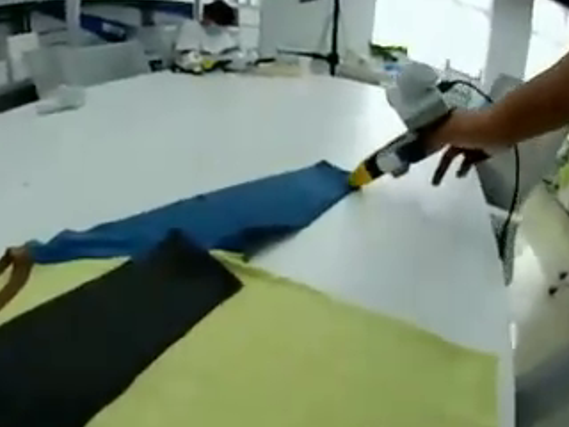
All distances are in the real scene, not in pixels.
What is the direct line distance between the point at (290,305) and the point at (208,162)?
About 30.9 cm

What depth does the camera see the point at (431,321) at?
About 30.4 cm

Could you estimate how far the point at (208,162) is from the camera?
About 54.1 cm

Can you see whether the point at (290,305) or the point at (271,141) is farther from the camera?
The point at (271,141)

